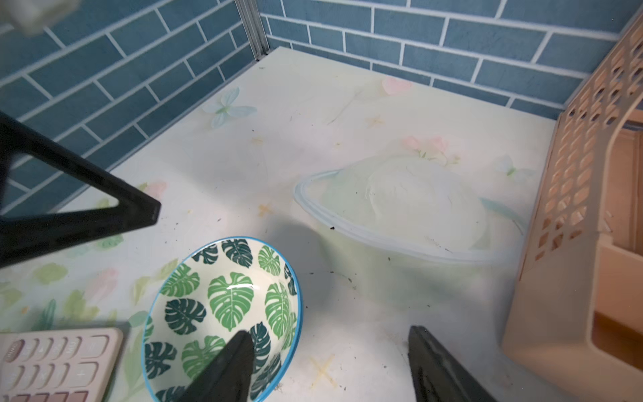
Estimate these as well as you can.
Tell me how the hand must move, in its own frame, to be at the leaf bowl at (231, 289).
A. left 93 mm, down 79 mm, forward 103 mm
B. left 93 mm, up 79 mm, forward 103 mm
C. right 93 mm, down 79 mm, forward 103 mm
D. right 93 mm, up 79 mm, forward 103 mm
A
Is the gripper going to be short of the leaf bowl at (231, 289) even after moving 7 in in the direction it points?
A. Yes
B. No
B
